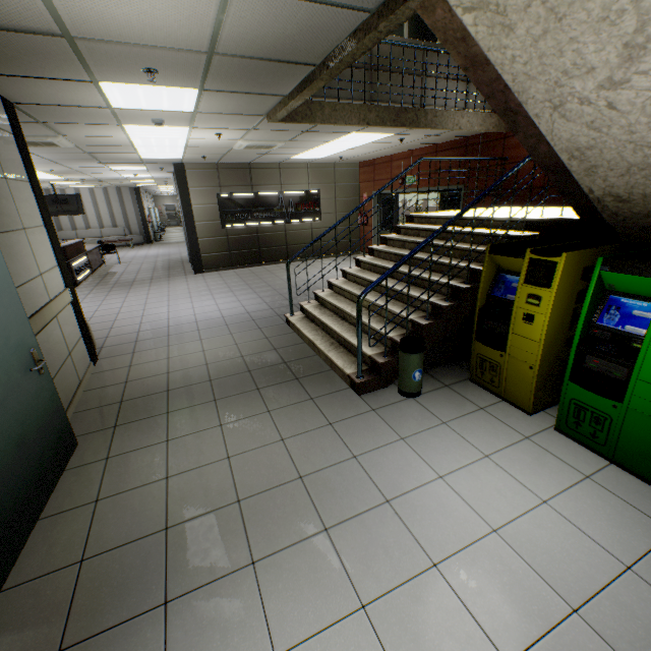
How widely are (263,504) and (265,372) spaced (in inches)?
79.7

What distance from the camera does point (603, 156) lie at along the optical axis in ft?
8.03

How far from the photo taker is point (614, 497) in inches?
92.4

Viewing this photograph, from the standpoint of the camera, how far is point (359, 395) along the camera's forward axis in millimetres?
3703

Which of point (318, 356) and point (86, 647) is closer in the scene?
point (86, 647)

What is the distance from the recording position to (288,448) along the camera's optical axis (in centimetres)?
297

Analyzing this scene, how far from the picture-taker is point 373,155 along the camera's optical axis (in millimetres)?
9969

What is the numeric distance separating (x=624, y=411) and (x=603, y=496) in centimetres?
65

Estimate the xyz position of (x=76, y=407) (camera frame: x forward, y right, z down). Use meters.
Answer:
(3.75, -2.86, 0.94)

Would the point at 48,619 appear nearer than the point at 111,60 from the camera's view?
Yes

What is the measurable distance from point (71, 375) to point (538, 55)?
17.1ft

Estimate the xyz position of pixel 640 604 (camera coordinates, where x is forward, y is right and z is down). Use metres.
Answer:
(1.74, 1.69, 1.50)

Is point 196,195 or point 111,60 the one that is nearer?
point 111,60

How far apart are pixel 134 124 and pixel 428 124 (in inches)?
191

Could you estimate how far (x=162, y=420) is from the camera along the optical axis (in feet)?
11.3

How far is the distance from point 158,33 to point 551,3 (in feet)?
8.33

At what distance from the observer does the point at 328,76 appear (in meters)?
3.15

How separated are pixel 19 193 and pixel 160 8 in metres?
2.69

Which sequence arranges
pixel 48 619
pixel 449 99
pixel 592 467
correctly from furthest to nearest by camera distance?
pixel 449 99
pixel 592 467
pixel 48 619

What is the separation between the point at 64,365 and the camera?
373 centimetres

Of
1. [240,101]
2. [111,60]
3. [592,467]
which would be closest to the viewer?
[592,467]

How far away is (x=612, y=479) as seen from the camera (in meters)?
2.49

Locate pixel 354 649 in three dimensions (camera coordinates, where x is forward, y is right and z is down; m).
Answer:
(1.62, 0.14, 1.62)
